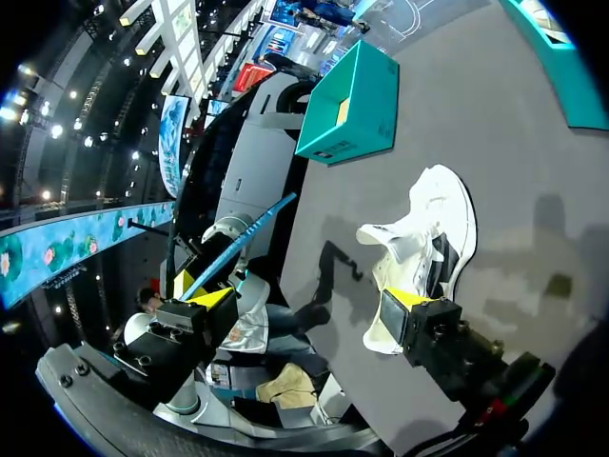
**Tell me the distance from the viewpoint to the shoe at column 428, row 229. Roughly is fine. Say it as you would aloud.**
Twenty-two centimetres

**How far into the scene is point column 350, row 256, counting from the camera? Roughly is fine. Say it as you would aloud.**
Fifty-two centimetres

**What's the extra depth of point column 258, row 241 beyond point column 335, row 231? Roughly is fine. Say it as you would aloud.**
Two hundred centimetres

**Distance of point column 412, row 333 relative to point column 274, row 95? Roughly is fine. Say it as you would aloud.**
Three hundred seven centimetres

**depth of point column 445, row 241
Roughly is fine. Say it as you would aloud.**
Twenty-two centimetres

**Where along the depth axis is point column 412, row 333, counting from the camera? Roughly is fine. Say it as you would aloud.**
Seven centimetres

